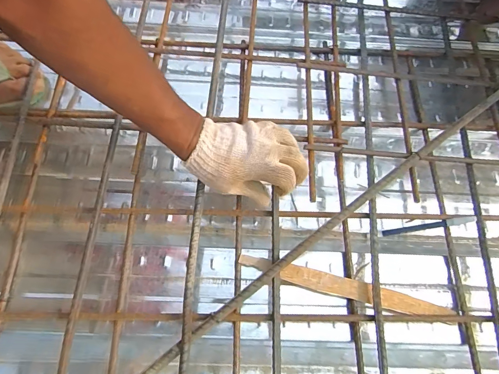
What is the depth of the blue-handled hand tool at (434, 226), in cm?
51.8
